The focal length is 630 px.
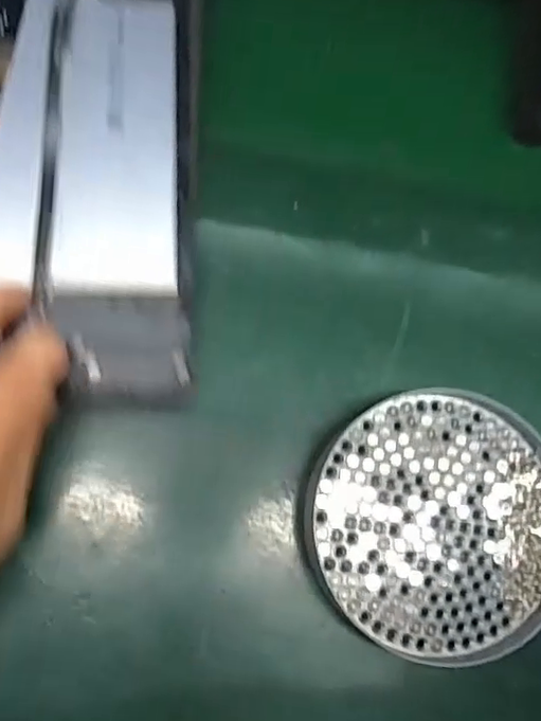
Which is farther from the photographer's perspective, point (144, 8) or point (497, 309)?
point (497, 309)

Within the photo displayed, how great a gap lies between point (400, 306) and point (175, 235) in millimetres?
112

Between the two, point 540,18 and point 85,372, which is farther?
point 540,18

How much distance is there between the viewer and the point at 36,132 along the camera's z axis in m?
0.269

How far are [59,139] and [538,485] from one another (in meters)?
0.257

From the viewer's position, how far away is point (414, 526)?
276 millimetres

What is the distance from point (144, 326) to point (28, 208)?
70 millimetres

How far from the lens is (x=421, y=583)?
0.272 metres

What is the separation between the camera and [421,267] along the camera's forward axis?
315mm

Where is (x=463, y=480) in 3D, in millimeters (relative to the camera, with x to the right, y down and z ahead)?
(85, 54, 284)

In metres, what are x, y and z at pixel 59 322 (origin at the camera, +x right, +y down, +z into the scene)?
(-0.086, -0.015, 0.253)

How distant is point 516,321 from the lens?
1.053ft

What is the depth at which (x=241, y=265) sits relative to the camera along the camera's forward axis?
287mm

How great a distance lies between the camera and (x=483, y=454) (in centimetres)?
28.9

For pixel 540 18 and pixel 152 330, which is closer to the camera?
pixel 152 330

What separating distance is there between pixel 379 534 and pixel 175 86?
21.3cm

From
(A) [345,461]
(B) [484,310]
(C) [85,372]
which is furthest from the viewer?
(B) [484,310]

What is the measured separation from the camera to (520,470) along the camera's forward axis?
0.289 metres

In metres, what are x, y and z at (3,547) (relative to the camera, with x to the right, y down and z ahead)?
(-0.095, 0.067, 0.215)

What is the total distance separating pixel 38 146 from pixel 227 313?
106mm

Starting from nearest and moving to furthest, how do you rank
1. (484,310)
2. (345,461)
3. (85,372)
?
(85,372)
(345,461)
(484,310)

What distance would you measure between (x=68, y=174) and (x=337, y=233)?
12.4 cm

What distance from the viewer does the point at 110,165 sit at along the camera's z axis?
273mm
